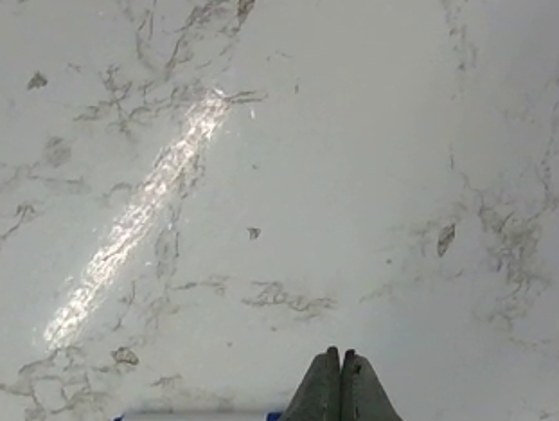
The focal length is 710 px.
### Tell me the distance from the viewpoint to point (552, 71). Report lengths in inches. A rough figure will do.
11

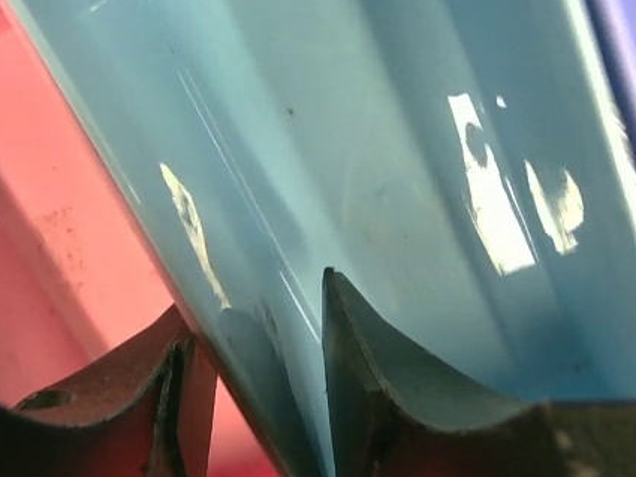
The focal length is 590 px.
### Tell me the distance from the viewpoint to point (3, 157). Report lengths in inches. A rough figure will do.
7

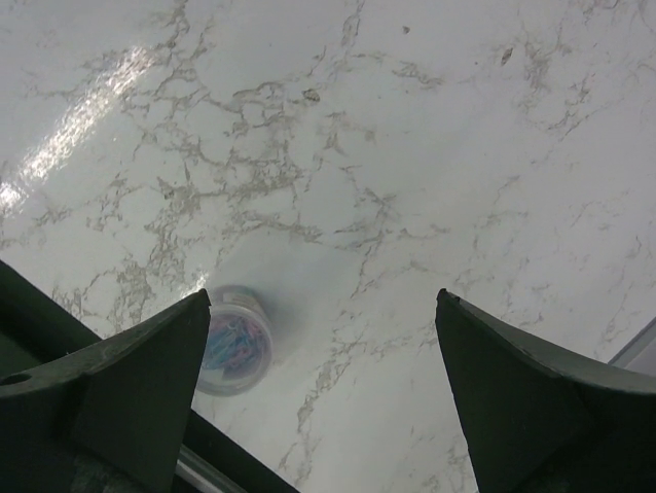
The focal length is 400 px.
### Tell me the distance from the viewpoint to point (424, 355). Report lengths in inches. A rough figure will do.
13

